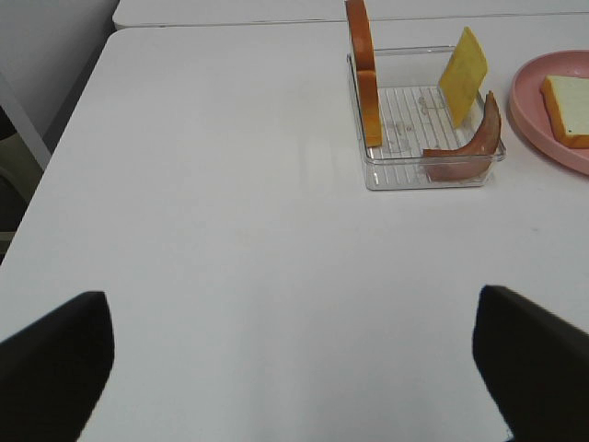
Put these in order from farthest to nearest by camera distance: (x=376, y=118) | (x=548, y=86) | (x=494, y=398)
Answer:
(x=548, y=86) → (x=376, y=118) → (x=494, y=398)

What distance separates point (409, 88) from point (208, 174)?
0.281 metres

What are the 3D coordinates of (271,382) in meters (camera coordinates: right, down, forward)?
(-0.017, 0.139, 0.349)

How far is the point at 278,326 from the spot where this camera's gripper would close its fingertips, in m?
0.268

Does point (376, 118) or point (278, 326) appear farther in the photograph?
point (376, 118)

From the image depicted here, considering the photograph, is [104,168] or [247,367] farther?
[104,168]

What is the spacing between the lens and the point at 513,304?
10.5cm

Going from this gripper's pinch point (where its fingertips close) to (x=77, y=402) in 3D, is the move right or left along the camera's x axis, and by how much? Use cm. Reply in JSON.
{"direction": "left", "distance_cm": 4.8}

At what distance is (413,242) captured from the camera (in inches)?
16.90

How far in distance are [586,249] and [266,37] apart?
1.601 feet

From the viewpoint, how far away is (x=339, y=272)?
41.0 cm

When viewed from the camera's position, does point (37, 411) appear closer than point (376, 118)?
Yes

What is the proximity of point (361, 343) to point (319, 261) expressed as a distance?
85 mm

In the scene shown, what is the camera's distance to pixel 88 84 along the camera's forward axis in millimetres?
608

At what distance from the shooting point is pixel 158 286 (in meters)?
0.407

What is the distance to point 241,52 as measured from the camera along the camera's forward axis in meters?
0.647

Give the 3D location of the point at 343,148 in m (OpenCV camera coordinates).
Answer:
(0.058, -0.059, 0.514)

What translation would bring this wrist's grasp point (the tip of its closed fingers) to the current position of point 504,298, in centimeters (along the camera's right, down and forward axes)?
(5.0, -0.9, -1.3)

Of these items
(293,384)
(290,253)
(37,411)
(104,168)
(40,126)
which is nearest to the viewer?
(37,411)

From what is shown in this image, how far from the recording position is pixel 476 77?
19.16 inches

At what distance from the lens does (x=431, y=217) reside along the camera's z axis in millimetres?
447

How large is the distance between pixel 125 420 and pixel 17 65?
456 millimetres

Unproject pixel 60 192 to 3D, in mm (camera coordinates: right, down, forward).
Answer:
(-245, -8, 483)

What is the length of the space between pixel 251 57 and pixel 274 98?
100mm

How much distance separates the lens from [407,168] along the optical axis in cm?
45.7

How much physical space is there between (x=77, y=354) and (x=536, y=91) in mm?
597

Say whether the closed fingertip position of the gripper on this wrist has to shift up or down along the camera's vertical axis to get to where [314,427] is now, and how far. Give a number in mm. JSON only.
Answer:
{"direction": "down", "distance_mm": 130}
